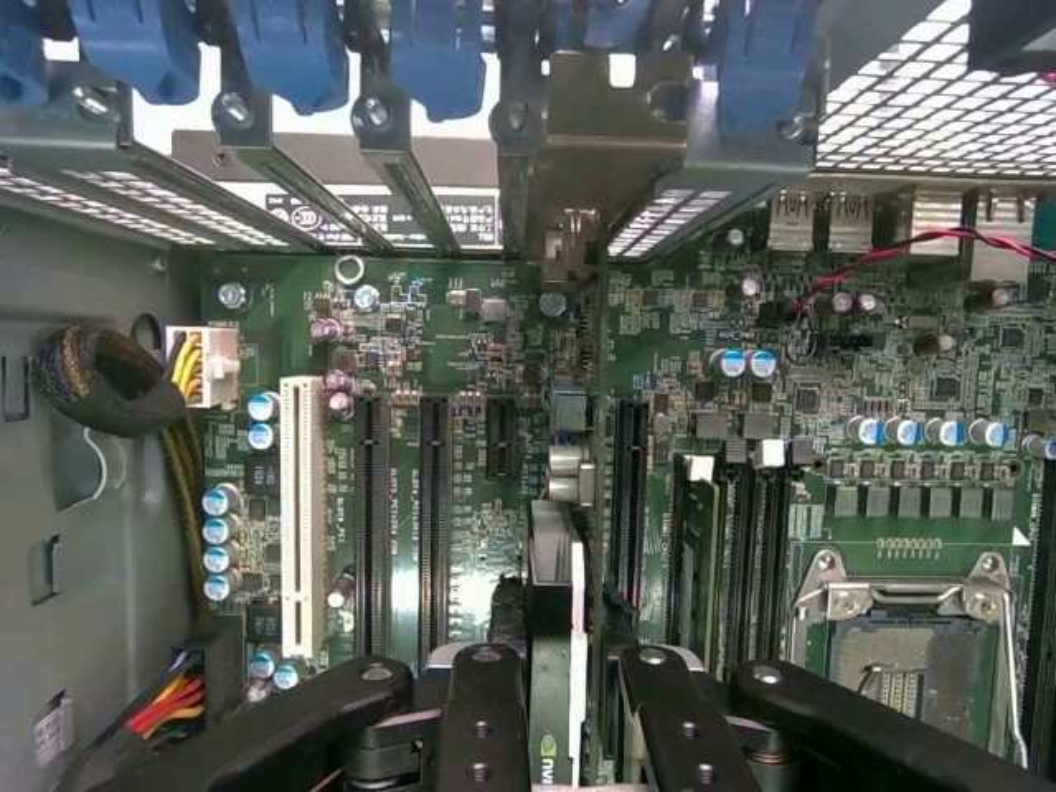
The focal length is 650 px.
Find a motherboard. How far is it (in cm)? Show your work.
Pixel: (809, 490)
Endpoints: (206, 415), (1042, 511)
Size in the image = √((1042 − 206)² + (511 − 415)²) = 841 px
True size ≈ 27.5 cm
Distance = focal length × true size / size in the image = 650 × 27.5 / 841 = 21.3 cm
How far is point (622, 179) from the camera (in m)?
0.114
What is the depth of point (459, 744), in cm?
7.9
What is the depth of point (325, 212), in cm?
14.5
